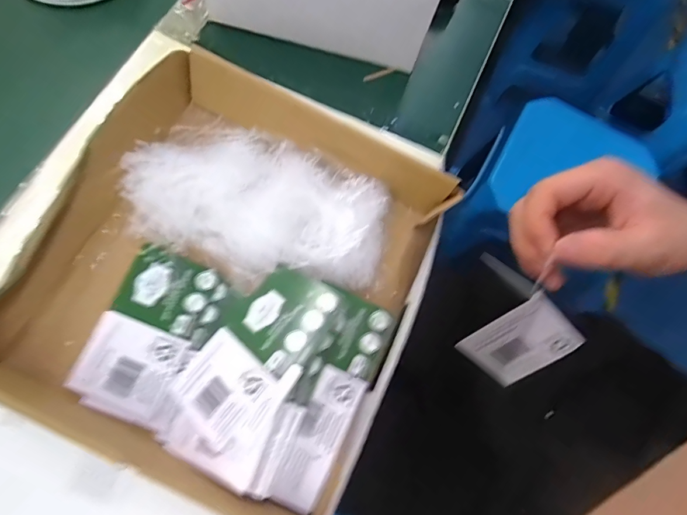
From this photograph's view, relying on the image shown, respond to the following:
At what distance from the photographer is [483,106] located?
132.2cm

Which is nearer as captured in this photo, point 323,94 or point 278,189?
point 278,189

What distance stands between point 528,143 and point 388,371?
647 mm

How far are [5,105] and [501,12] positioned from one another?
797 millimetres

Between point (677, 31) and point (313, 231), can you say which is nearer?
point (313, 231)

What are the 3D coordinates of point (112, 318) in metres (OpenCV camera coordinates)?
(-0.186, 0.049, 0.320)

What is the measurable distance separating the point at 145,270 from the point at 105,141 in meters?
0.120

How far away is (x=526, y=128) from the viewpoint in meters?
0.800

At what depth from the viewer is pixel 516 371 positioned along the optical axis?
0.298 m

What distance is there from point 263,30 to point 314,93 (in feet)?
0.297

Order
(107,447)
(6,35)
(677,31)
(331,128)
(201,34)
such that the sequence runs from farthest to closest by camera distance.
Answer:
1. (677,31)
2. (6,35)
3. (201,34)
4. (331,128)
5. (107,447)

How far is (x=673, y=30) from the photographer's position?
145.5cm

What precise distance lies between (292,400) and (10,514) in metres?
0.326

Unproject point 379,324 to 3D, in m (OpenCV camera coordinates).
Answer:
(0.030, 0.056, 0.336)

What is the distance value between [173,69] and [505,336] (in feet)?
1.164

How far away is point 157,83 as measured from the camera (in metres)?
0.354

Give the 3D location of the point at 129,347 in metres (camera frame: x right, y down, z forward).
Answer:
(-0.170, 0.072, 0.317)

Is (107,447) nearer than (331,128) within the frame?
Yes

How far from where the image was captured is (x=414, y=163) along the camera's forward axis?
13.70 inches

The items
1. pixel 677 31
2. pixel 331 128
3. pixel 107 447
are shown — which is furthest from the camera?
pixel 677 31

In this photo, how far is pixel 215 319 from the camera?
1.085ft

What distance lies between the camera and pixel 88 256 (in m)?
0.340

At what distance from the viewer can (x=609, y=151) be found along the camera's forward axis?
77.7 centimetres
